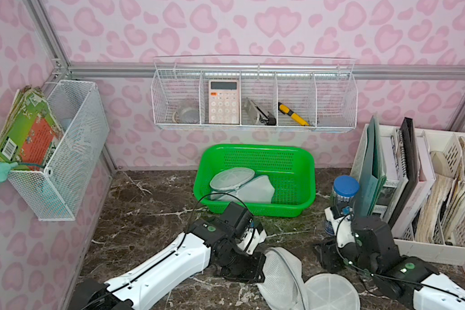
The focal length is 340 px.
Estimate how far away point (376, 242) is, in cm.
61.0
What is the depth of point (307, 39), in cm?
92.9
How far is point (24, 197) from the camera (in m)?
0.755
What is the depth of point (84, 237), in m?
1.099
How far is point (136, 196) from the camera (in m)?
1.158
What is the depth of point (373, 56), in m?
0.961
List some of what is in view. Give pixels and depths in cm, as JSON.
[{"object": "yellow black utility knife", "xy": [283, 108], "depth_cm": 100.8}, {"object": "metal clips in shelf", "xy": [257, 115], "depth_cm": 90.9}, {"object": "black binder", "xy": [408, 137], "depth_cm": 86.5}, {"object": "green plastic basket", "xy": [272, 179], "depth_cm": 119.7}, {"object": "green red booklet", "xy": [30, 134], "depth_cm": 74.8}, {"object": "round metal tin", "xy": [189, 114], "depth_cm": 94.6}]
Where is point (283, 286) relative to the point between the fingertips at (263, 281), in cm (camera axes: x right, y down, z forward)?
5.2, 2.1, 3.2
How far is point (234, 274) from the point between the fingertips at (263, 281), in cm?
11.5
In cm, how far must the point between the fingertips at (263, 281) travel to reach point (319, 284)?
19.2
